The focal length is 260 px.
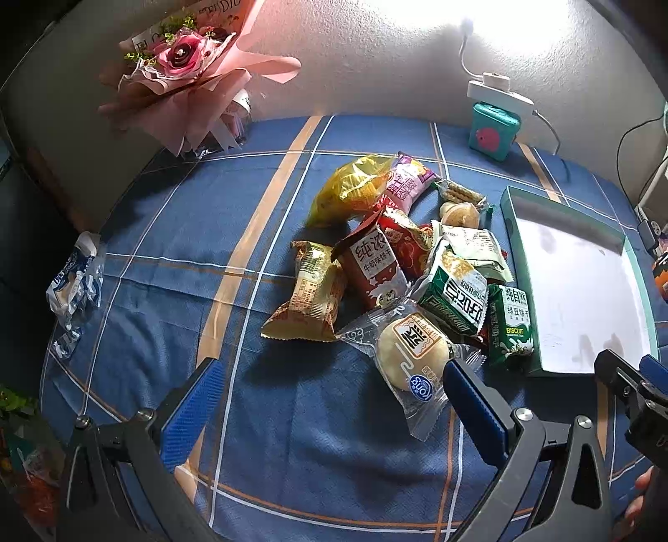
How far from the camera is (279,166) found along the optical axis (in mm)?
352

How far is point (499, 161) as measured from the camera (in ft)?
1.082

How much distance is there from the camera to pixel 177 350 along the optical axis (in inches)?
8.78

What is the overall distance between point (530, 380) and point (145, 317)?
41.7 centimetres

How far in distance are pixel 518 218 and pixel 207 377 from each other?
0.366 metres

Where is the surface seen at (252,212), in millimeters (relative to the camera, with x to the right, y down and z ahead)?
(-102, -93, 306)

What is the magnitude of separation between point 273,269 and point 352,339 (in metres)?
0.117

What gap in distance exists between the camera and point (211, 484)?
6.18 inches

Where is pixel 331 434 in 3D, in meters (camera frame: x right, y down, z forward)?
(-0.001, 0.117, 0.179)

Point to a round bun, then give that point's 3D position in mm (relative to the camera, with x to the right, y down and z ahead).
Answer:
(408, 352), at (51, 45, 163)

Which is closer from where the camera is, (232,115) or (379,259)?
(379,259)

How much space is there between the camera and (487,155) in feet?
1.109

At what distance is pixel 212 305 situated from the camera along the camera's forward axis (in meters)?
0.245

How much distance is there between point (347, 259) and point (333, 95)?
0.399 meters

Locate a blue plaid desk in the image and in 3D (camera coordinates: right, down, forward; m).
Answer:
(188, 234), at (-0.195, -0.070, 0.302)

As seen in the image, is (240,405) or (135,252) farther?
(135,252)

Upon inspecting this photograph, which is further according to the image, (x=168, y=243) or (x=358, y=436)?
(x=168, y=243)

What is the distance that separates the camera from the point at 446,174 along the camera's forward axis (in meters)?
0.312

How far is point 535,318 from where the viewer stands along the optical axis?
17.6 centimetres
